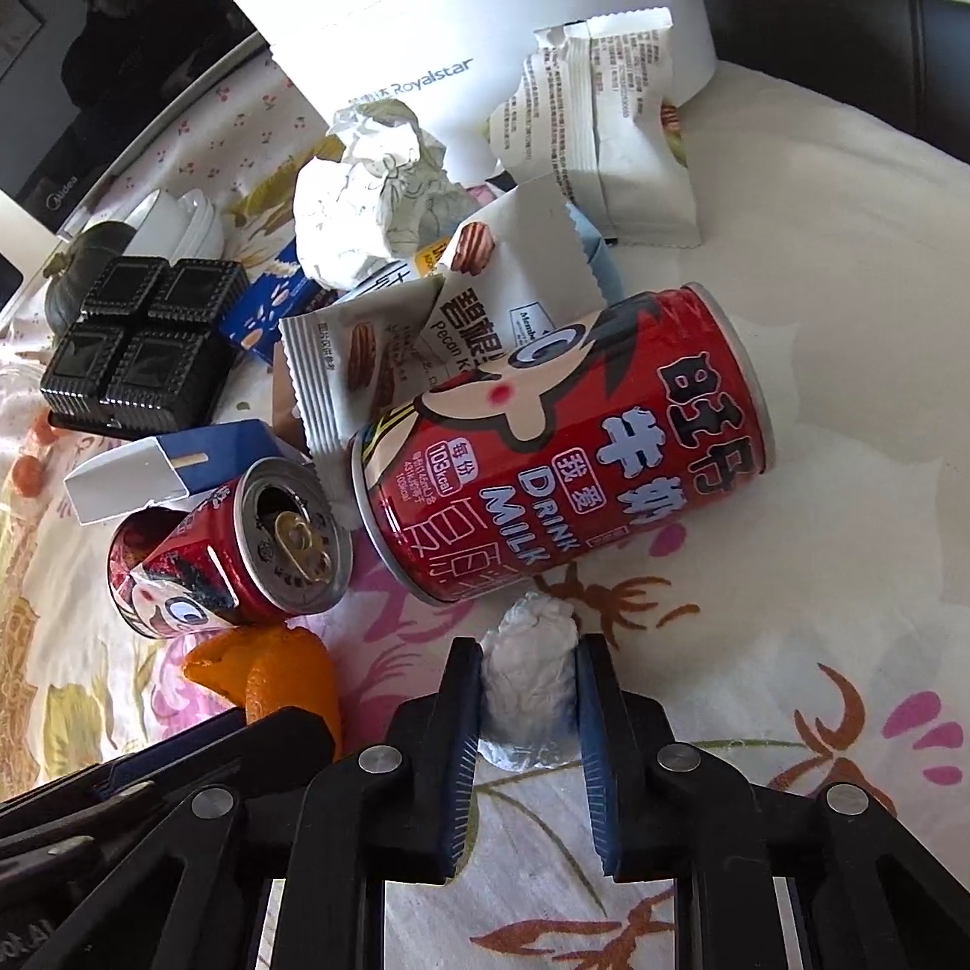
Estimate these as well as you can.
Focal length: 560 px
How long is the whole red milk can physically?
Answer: 3.3 inches
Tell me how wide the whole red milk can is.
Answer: 1.8 inches
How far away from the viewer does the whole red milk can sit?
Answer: 4.2 inches
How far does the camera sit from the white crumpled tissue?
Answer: 3.7 inches
